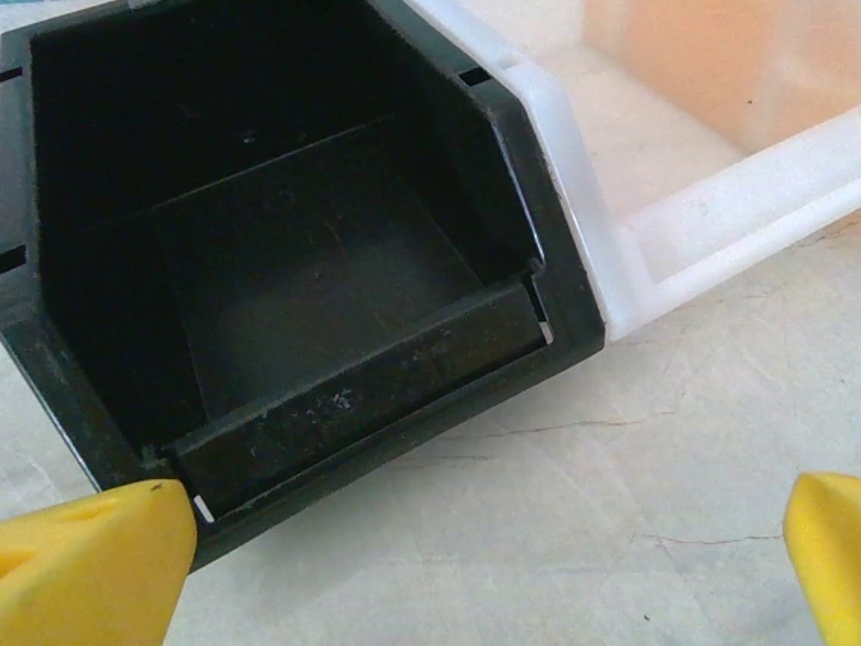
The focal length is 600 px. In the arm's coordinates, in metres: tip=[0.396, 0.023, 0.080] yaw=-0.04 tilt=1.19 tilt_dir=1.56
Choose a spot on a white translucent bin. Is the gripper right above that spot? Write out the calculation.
White translucent bin: at (728, 87)
Spot straight below the gripper: (509, 615)
Error right in the image ≈ 0.093 m
Error up in the image ≈ 0.176 m
Image right, in the arm's axes = (cos(yaw), sin(yaw)) = (cos(-0.04), sin(-0.04)) = (0.999, -0.040)
Image up, in the arm's axes = (-sin(yaw), cos(yaw)) = (0.040, 0.999)
Move = error right · image right + error up · image up = 0.093 · (0.999, -0.040) + 0.176 · (0.040, 0.999) = (0.100, 0.172) m
New position = tip + move = (0.396, 0.023) + (0.100, 0.172) = (0.496, 0.195) m
Length of the move = √(0.100² + 0.172²) = 0.199 m
Lined up (within 0.02 m)? 0.199 ≥ 0.02, so no
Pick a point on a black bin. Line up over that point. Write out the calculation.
Black bin: at (275, 267)
Spot straight below the gripper: (509, 615)
Error right in the image ≈ -0.084 m
Error up in the image ≈ 0.119 m
Image right, in the arm's axes = (cos(yaw), sin(yaw)) = (cos(-0.04), sin(-0.04)) = (0.999, -0.040)
Image up, in the arm's axes = (-sin(yaw), cos(yaw)) = (0.040, 0.999)
Move = error right · image right + error up · image up = -0.084 · (0.999, -0.040) + 0.119 · (0.040, 0.999) = (-0.079, 0.122) m
New position = tip + move = (0.396, 0.023) + (-0.079, 0.122) = (0.317, 0.145) m
Length of the move = √((-0.079)² + 0.122²) = 0.145 m
Lined up before the move (within 0.02 m)? 0.145 ≥ 0.02, so no
